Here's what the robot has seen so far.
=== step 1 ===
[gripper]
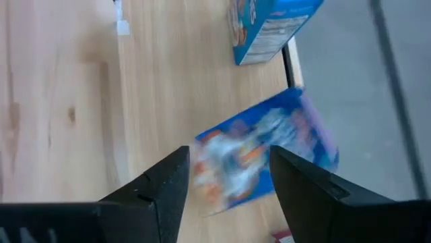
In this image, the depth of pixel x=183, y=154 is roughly 0.3 feet.
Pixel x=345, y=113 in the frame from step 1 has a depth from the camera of 4.1 feet.
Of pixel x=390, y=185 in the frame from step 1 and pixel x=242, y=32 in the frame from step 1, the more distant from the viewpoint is pixel x=390, y=185 in the frame from step 1.
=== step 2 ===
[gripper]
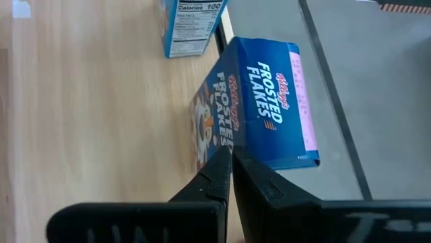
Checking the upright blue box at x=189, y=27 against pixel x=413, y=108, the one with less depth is the upright blue box at x=189, y=27.
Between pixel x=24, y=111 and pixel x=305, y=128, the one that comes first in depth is pixel x=305, y=128.
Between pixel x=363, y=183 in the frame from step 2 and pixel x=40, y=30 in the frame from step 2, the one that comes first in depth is pixel x=40, y=30 in the frame from step 2.
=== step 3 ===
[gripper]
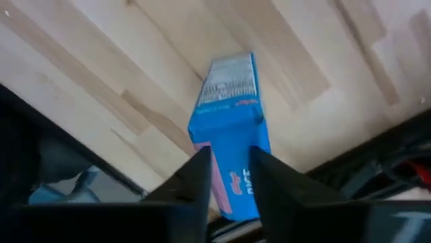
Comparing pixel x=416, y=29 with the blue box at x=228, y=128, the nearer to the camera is the blue box at x=228, y=128.
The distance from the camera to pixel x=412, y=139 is 0.7 feet.
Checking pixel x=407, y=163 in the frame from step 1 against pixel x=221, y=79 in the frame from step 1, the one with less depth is pixel x=221, y=79 in the frame from step 1.
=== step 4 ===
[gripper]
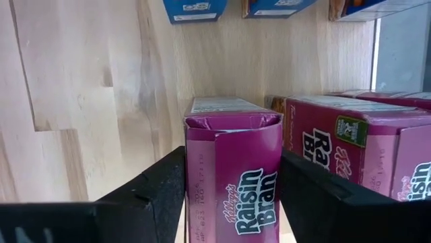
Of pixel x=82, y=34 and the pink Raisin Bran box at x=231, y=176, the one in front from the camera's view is the pink Raisin Bran box at x=231, y=176.
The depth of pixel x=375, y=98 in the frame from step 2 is 5.2 feet.
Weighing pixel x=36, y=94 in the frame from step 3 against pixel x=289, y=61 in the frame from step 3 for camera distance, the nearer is pixel x=289, y=61 in the frame from step 3.
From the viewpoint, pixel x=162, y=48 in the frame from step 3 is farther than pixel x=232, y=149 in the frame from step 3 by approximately 0.3 feet.
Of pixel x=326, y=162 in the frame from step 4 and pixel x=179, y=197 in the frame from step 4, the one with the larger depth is pixel x=326, y=162 in the frame from step 4.
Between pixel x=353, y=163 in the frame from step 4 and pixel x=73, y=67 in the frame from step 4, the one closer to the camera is pixel x=353, y=163 in the frame from step 4.
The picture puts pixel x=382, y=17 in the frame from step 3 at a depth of 0.6 feet.
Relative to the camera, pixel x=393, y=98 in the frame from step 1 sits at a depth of 4.2 feet.
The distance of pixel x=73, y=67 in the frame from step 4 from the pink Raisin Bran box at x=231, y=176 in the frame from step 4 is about 0.7 feet.
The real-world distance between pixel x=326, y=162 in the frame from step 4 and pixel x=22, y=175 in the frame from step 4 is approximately 1.0 feet.
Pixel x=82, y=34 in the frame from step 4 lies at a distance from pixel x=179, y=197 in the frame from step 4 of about 0.7 feet.
